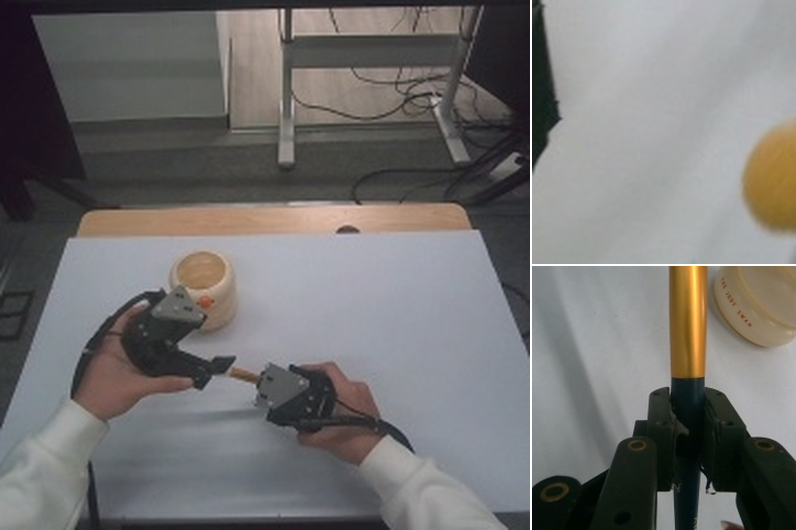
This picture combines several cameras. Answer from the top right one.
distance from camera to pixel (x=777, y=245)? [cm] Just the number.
21.5

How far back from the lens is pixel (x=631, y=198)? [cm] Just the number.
22.7

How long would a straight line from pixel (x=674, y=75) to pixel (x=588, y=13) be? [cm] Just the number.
5.5

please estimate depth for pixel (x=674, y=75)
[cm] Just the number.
24.3

